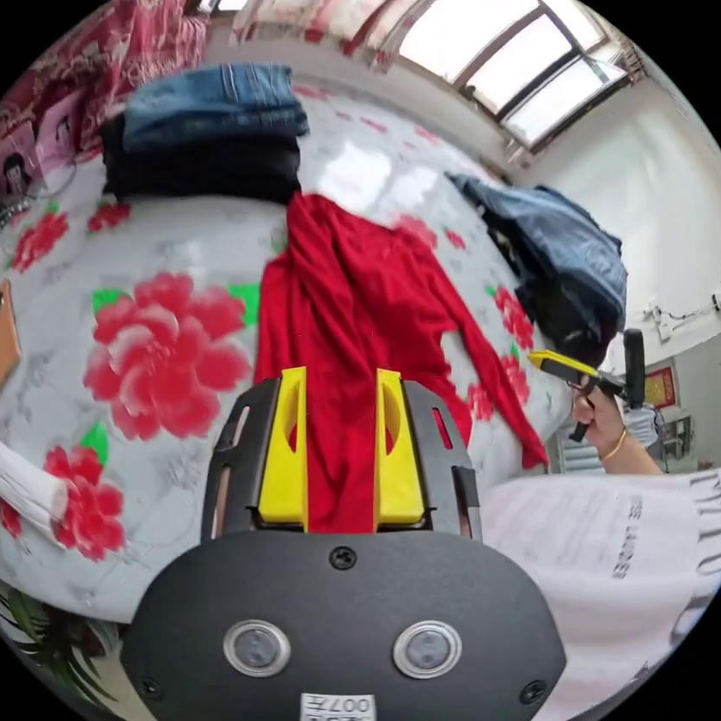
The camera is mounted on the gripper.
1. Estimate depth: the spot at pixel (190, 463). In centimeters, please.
18.8 centimeters
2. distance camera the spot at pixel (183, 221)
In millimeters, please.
262 millimeters
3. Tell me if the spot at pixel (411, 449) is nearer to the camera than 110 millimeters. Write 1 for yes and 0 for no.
1
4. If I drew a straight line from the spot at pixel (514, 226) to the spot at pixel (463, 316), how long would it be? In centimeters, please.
57.9 centimeters
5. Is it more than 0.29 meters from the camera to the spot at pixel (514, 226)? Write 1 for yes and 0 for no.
1
